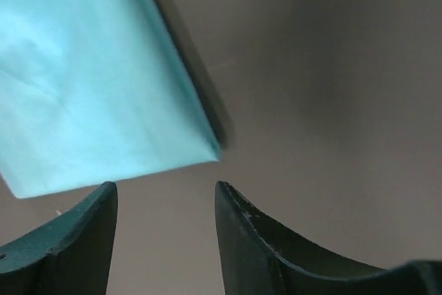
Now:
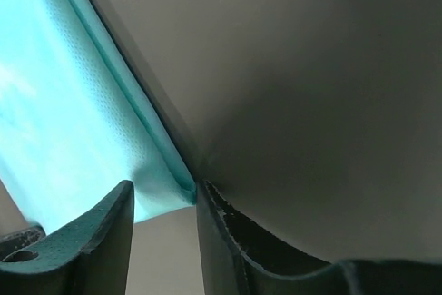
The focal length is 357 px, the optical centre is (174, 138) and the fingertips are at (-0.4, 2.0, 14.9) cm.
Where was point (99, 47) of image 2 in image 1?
[146, 11]
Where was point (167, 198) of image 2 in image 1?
[188, 152]
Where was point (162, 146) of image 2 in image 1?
[196, 109]
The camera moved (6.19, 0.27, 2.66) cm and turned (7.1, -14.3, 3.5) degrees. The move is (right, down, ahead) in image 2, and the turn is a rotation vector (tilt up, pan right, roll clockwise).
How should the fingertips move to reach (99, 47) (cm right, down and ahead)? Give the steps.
Match in image 1: (146, 11)
Lens distortion: small
With the camera's turn undone = (146, 11) rotated by (-7.1, 14.3, -3.5) degrees = (229, 57)
Disparity in x = 229 − 99 = 130 px
Pixels from centre = 229 − 174 = 55 px
Depth = (focal length × move right − pixels from centre × move ahead) / disparity = (357 × 6.19 − 55 × 2.66) / 130 = (2209.83 − 146.3) / 130 = 2063.53 / 130 = 15.9 cm
Right of the camera = (x − centre x) × depth / focal length = (99 − 174) × 15.9 / 357 = -3.3 cm
Down from the camera = (y − centre y) × depth / focal length = (47 − 138) × 15.9 / 357 = -4.1 cm
Offset = (right, down, depth) − fingertips = (-3.3, -4.1, 15.9) − (-0.4, 2.0, 14.9) = (-2.9, -6.1, 1.0) cm
Would closing now pinch that exact spot? no
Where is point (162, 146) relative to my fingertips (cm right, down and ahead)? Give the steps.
Match in image 1: (196, 109)
Lens distortion: small
With the camera's turn undone = (196, 109) rotated by (-7.1, 14.3, -3.5) degrees = (288, 149)
Disparity in x = 288 − 162 = 126 px
Pixels from centre = 288 − 174 = 114 px
Depth = (focal length × move right − pixels from centre × move ahead) / disparity = (357 × 6.19 − 114 × 2.66) / 126 = (2209.83 − 303.24) / 126 = 1906.59 / 126 = 15.1 cm
Right of the camera = (x − centre x) × depth / focal length = (162 − 174) × 15.1 / 357 = -0.5 cm
Down from the camera = (y − centre y) × depth / focal length = (146 − 138) × 15.1 / 357 = 0.3 cm
Offset = (right, down, depth) − fingertips = (-0.5, 0.3, 15.1) − (-0.4, 2.0, 14.9) = (-0.1, -1.7, 0.2) cm
Would closing now pinch that exact spot? maybe
